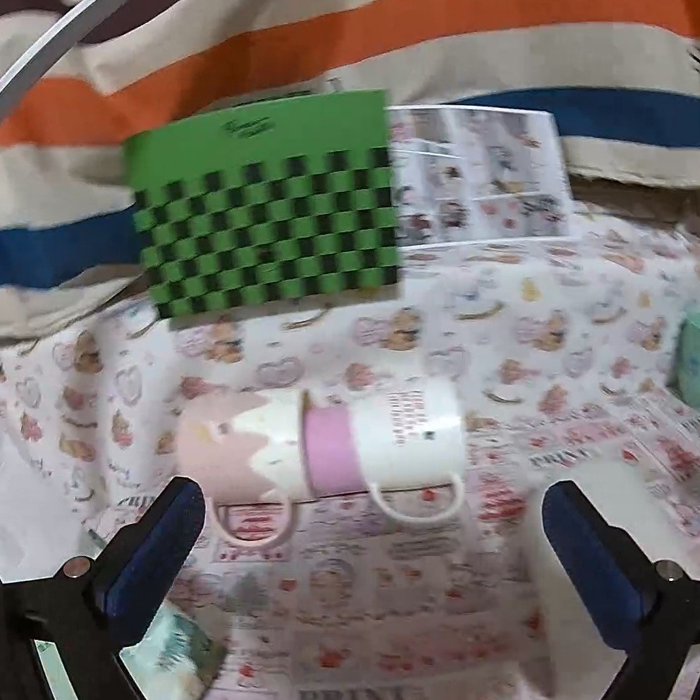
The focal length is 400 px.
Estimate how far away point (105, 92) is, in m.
0.225
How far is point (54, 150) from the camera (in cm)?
21.8
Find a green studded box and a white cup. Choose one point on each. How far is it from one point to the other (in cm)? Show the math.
Green studded box: at (261, 201), depth ≈ 22.8 cm
White cup: at (410, 441), depth ≈ 25.0 cm
Gap in the image plane ≈ 17.5 cm
Depth gap = 25.0 - 22.8 = 2.2 cm
Total distance = √(gap in the image plane² + depth gap²) = √(17.5² + 2.2²) = 17.6 cm
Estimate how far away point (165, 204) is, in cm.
21.8
